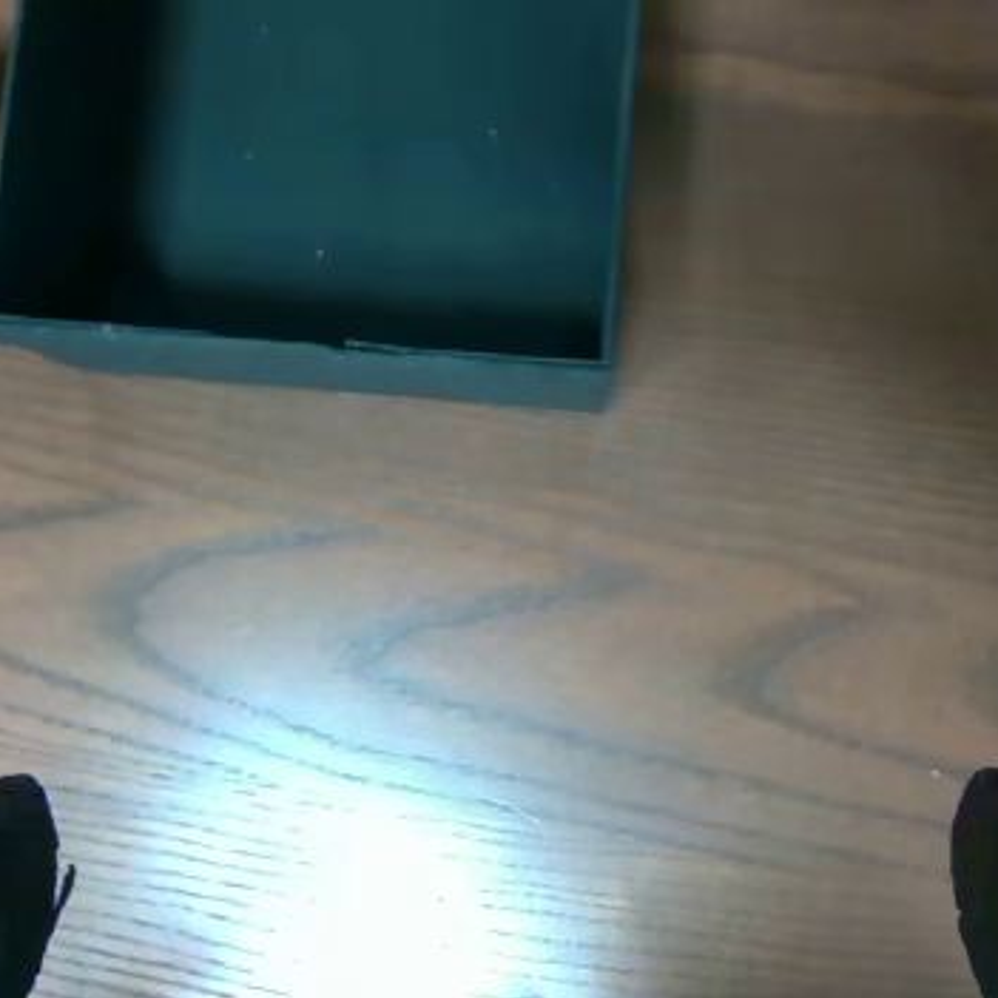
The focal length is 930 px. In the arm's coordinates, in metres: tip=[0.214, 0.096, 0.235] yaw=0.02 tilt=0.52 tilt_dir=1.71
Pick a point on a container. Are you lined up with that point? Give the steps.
Container: at (311, 197)
Going straight down, the gripper lands at: (539, 658)
Error right in the image ~ -0.089 m
Error up in the image ~ 0.176 m
Image right, in the arm's axes = (cos(yaw), sin(yaw)) = (cos(0.02), sin(0.02)) = (1.000, 0.020)
Image up, in the arm's axes = (-sin(yaw), cos(yaw)) = (-0.020, 1.000)
Move = error right * image right + error up * image up = -0.089 * (1.000, 0.020) + 0.176 * (-0.020, 1.000) = (-0.093, 0.174) m
Goal = tip + move = (0.214, 0.096) + (-0.093, 0.174) = (0.121, 0.270) m
Distance to move = sqrt((-0.093)**2 + 0.174**2) = 0.197 m
Lined up (within 0.02 m)? 0.197 >= 0.02, so no
